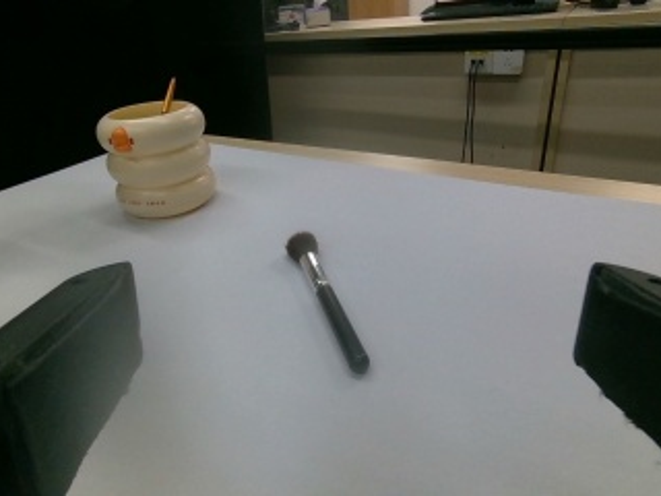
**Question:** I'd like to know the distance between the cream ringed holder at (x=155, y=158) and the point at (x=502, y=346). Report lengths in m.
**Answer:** approx 0.332 meters

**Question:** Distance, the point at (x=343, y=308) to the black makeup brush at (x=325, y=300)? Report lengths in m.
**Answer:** It comes to 0.015 meters.

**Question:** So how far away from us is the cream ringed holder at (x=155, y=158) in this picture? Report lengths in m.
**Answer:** It's roughly 0.411 meters from the lens.

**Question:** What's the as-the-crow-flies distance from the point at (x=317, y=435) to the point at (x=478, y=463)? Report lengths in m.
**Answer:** Around 0.072 meters, point to point.

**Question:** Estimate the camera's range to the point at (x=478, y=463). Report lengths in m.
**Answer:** Its depth is about 0.194 meters.

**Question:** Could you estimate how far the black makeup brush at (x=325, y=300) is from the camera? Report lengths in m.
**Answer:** That's 0.289 meters.

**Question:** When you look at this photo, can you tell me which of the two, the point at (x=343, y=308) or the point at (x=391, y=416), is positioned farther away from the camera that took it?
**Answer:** The point at (x=343, y=308) is deeper.

